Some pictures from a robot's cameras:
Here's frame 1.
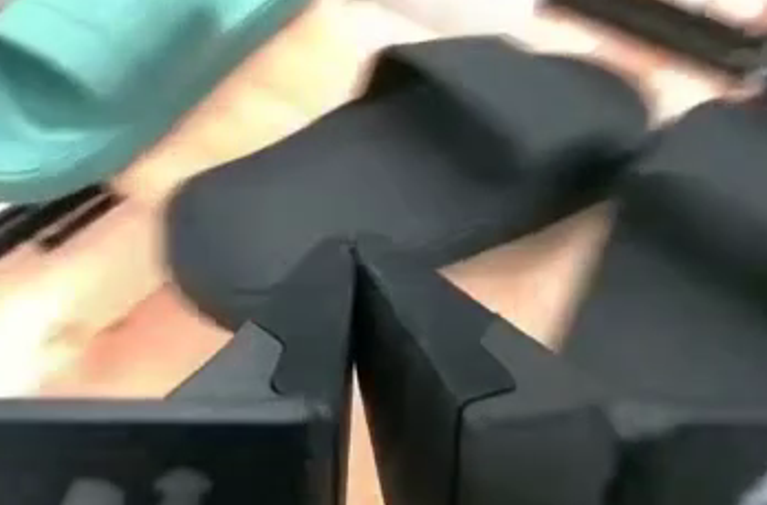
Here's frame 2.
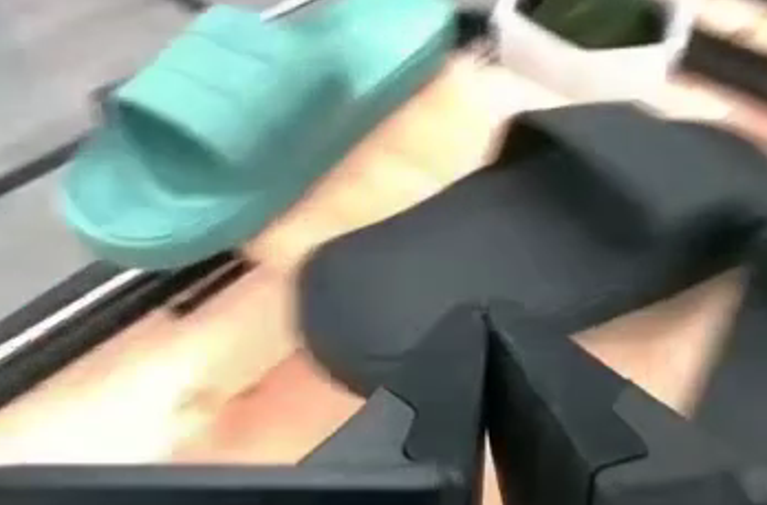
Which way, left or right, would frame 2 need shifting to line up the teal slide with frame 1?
Left

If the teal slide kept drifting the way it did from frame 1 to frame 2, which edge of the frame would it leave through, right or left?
Right

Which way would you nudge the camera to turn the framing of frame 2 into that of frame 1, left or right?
Right

